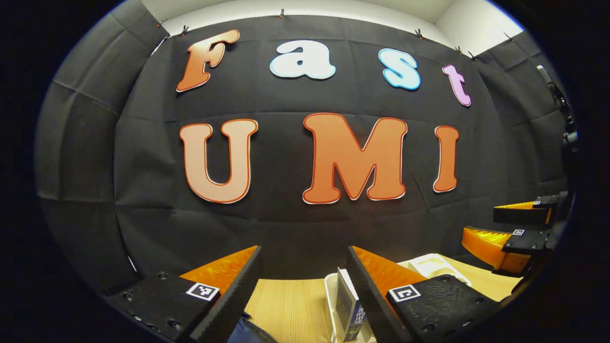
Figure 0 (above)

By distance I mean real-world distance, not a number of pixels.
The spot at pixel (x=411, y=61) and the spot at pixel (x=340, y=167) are 67.4 centimeters apart.
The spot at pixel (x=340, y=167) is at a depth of 57.8 centimeters.
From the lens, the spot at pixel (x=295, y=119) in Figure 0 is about 56.1 centimeters away.
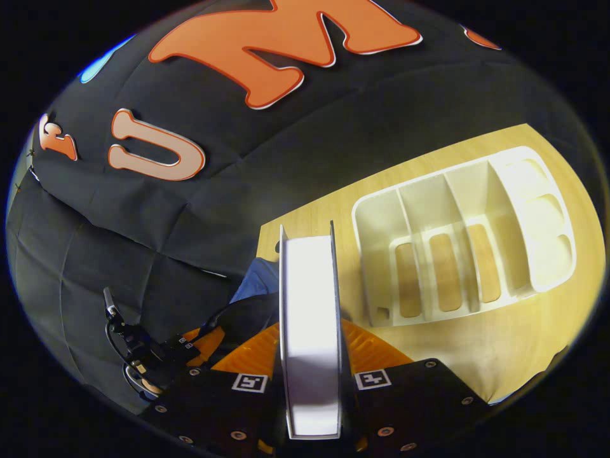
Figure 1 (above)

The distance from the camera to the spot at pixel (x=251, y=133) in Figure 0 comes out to 55.6 centimeters.
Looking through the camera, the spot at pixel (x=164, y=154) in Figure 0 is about 55.3 centimeters away.
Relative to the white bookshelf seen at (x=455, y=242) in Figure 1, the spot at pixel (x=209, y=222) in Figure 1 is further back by 40.6 centimeters.
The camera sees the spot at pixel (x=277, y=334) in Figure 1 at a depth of 11.8 centimeters.
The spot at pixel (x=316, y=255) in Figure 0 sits 62.4 centimeters from the camera.
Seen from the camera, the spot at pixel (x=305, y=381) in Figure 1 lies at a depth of 9.1 centimeters.
